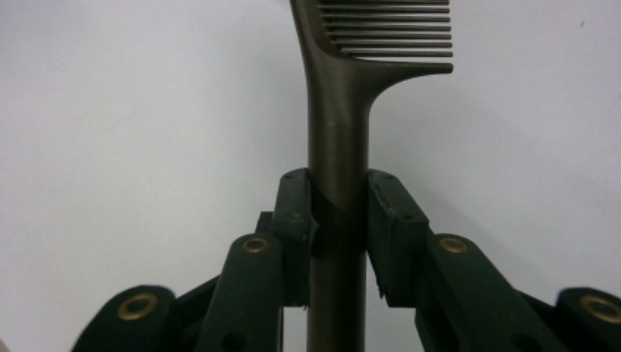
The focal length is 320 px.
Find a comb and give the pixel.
<337, 125>
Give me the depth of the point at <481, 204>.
16.2 cm
